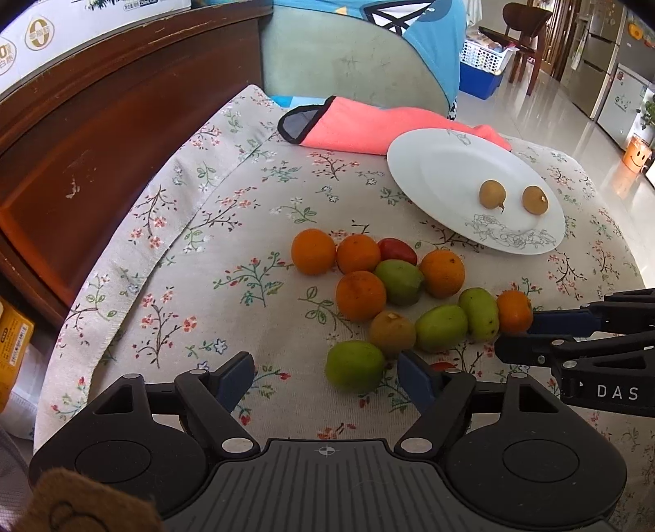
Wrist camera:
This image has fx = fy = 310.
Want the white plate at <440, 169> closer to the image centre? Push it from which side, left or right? Right.
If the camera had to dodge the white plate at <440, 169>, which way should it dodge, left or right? Left.
